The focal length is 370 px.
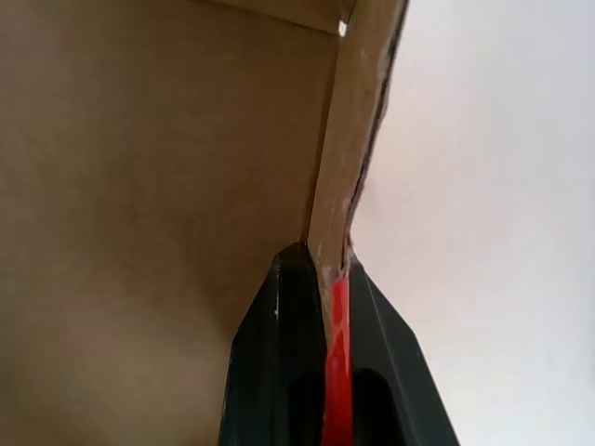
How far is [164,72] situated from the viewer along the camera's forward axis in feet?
0.341

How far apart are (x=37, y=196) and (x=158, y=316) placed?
0.162ft

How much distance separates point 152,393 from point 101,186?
0.061 metres

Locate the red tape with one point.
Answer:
(337, 373)

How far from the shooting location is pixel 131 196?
0.103 meters

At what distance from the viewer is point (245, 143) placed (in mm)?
104

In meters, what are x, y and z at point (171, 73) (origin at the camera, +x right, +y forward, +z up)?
(-0.034, 0.104, 0.043)

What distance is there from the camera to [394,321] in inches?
2.69

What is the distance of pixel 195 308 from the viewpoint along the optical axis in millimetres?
105

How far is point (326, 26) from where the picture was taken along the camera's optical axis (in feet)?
0.341

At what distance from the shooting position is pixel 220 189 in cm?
10.4

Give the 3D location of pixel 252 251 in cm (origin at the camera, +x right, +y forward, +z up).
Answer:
(-1.1, 10.5, -0.8)

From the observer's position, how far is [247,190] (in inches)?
4.11

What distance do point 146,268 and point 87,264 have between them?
0.056 ft
